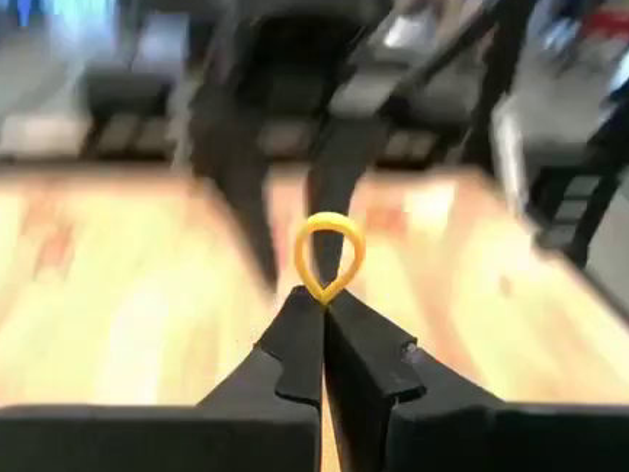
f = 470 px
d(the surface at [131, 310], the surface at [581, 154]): 69.3 centimeters
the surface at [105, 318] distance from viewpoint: 40.7 centimeters
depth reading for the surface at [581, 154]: 75.3 centimeters
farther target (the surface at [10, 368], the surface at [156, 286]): the surface at [156, 286]
